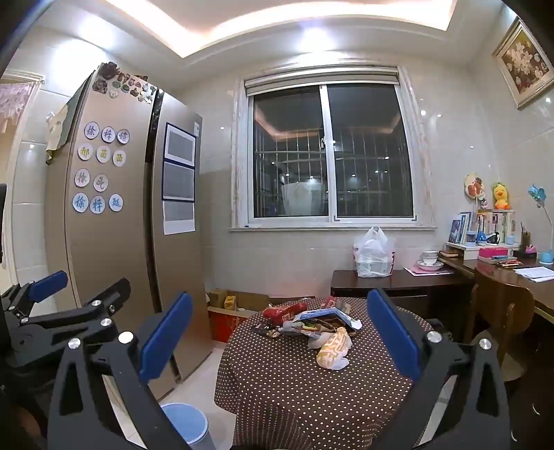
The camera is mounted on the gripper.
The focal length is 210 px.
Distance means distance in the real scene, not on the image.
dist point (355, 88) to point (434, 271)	5.1 feet.
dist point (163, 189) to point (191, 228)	1.1 feet.
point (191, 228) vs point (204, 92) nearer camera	Point (191, 228).
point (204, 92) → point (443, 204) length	7.8 feet.
